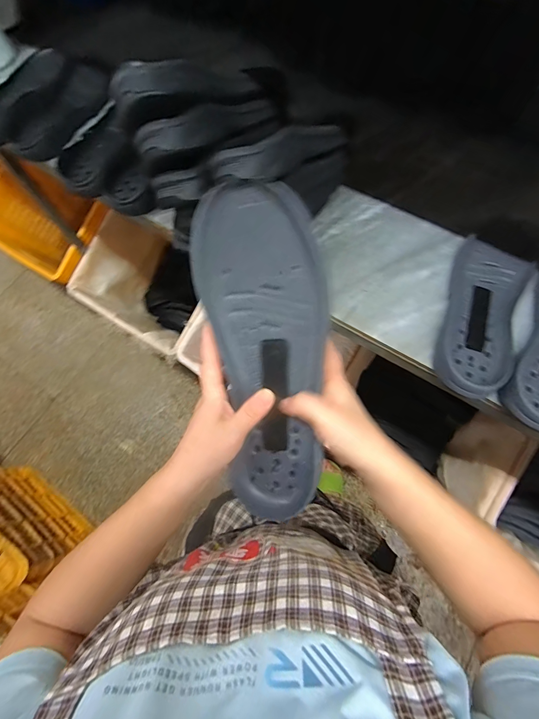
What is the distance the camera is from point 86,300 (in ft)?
3.603

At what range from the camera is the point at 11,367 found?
1.540 meters

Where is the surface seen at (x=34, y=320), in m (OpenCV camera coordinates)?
(-1.144, -0.188, 1.610)

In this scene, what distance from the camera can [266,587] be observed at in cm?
23.6

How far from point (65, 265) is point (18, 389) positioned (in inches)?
28.64

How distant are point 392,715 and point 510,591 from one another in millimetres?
174

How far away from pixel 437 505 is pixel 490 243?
1.520ft

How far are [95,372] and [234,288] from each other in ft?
4.674

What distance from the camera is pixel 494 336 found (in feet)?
1.584

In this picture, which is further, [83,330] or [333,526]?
[83,330]

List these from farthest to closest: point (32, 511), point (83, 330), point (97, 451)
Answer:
point (83, 330) > point (97, 451) > point (32, 511)

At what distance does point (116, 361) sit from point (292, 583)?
147.7 centimetres

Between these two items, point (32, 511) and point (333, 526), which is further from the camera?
point (32, 511)

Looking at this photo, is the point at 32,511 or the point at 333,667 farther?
the point at 32,511

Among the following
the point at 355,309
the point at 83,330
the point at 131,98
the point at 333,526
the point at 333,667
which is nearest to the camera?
the point at 333,667

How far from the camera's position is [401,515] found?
0.298 m

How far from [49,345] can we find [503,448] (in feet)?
6.001

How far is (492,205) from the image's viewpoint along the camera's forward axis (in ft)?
1.887

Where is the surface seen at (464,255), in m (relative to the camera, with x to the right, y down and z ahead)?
(0.319, -0.171, 0.544)

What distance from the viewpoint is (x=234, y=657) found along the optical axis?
7.91 inches

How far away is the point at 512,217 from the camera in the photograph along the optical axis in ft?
1.829

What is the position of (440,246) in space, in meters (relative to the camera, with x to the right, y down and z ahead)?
(0.288, -0.190, 0.557)

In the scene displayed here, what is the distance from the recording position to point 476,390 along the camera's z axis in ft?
1.453
